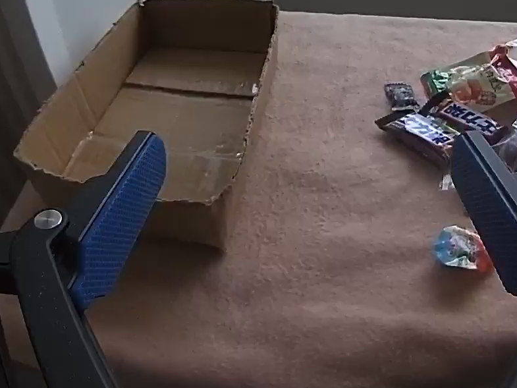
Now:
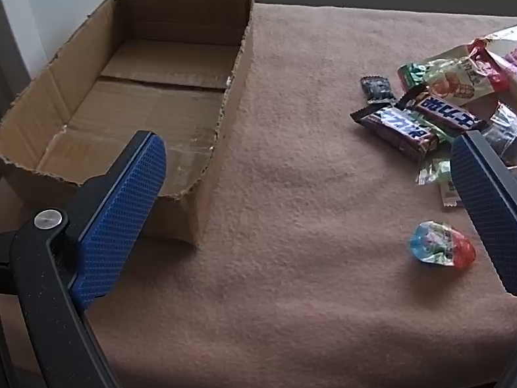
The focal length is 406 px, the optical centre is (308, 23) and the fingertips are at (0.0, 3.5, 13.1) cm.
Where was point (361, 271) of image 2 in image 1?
[385, 274]
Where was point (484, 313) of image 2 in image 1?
[505, 315]
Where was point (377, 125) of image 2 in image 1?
[401, 131]
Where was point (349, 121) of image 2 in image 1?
[373, 127]
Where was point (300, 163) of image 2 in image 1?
[326, 168]
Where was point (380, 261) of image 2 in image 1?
[404, 265]
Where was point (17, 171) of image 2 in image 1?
[45, 177]
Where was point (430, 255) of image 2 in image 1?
[454, 259]
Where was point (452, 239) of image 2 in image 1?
[475, 243]
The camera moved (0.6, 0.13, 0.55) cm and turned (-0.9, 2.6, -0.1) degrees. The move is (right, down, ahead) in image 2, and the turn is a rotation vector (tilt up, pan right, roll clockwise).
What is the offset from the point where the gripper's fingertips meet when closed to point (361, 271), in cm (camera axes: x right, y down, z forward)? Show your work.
Match in image 1: (385, 274)
Lens distortion: too large to triangulate
Depth by eye ≈ 22.7 cm
Right of the camera ≈ 3.5 cm
Down from the camera ≈ 16.1 cm
Offset = (right, down, depth) − fingertips = (3.5, 16.1, 22.7) − (0.0, 3.5, 13.1) = (3.5, 12.6, 9.6) cm
Between the fingers? no
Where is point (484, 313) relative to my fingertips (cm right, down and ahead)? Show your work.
Match in image 1: (505, 315)
Lens distortion: too large to triangulate
Depth by eye ≈ 19.0 cm
Right of the camera ≈ 11.2 cm
Down from the camera ≈ 18.4 cm
Offset = (right, down, depth) − fingertips = (11.2, 18.4, 19.0) − (0.0, 3.5, 13.1) = (11.2, 14.9, 5.9) cm
Between the fingers? no
